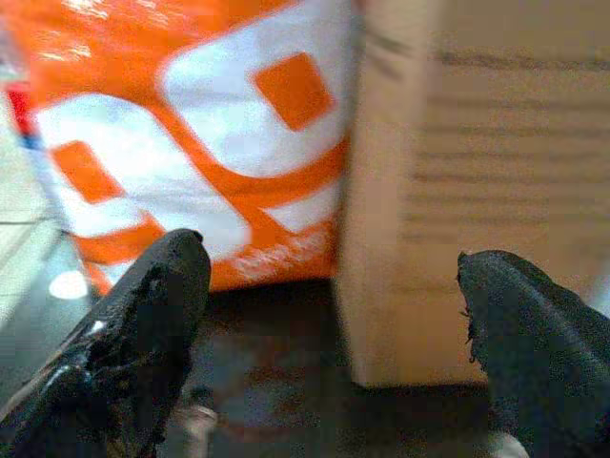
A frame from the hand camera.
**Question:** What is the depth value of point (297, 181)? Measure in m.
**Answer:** 0.347 m.

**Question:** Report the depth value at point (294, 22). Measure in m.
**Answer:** 0.281 m.

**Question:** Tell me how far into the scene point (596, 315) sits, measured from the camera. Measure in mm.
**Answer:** 68 mm.

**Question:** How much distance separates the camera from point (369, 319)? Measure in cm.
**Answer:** 29.8 cm.

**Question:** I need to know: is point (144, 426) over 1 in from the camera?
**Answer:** Yes.

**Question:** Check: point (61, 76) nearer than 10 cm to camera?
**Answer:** No.

